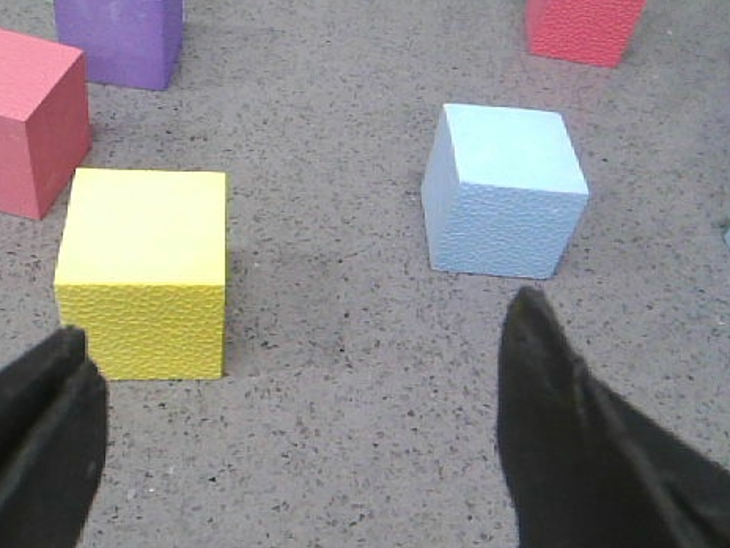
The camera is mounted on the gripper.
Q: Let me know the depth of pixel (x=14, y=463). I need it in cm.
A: Roughly 8.4 centimeters.
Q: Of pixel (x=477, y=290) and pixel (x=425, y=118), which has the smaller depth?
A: Pixel (x=477, y=290).
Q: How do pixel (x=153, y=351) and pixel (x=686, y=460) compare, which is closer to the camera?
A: Pixel (x=686, y=460).
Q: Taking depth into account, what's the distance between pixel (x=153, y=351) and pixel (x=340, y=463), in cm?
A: Roughly 8.4 centimeters.
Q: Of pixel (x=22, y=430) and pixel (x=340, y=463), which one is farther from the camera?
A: Pixel (x=340, y=463).
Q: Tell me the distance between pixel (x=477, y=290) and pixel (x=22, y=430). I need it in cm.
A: Roughly 30.4 centimeters.
